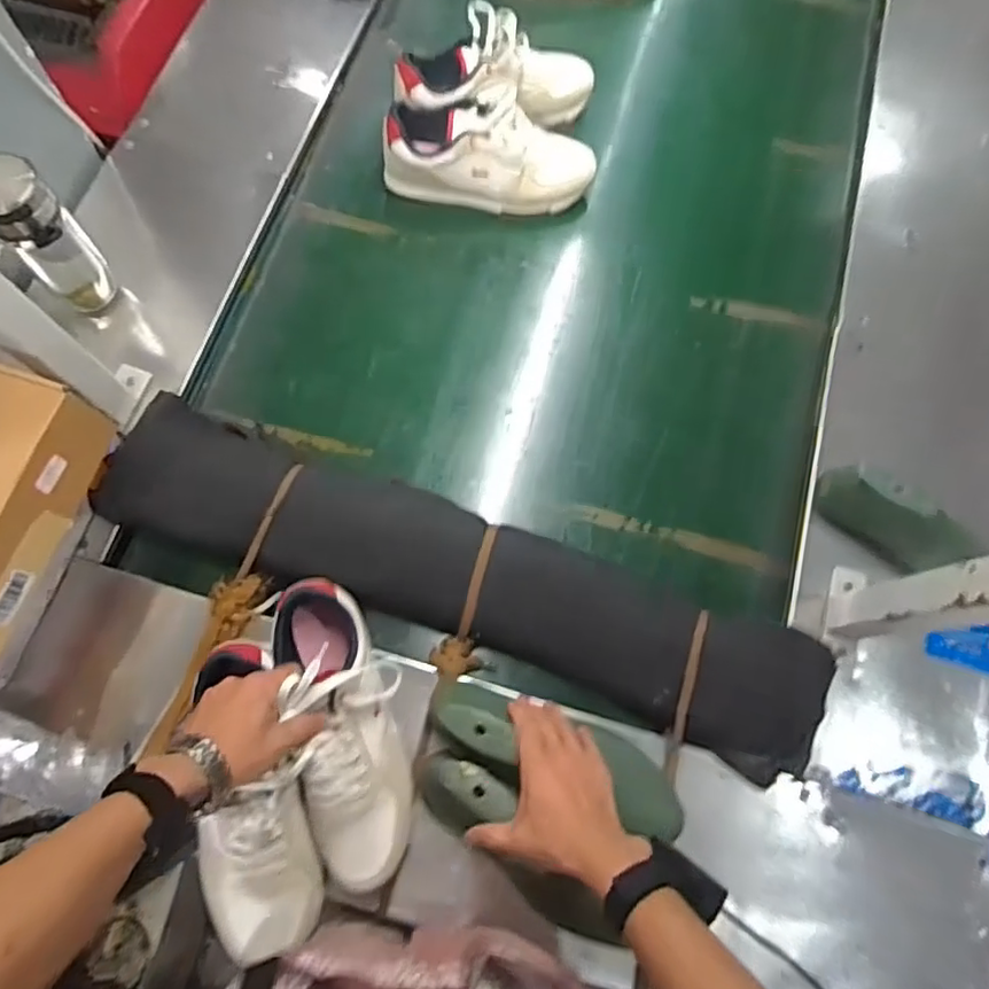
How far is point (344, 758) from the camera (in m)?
0.60
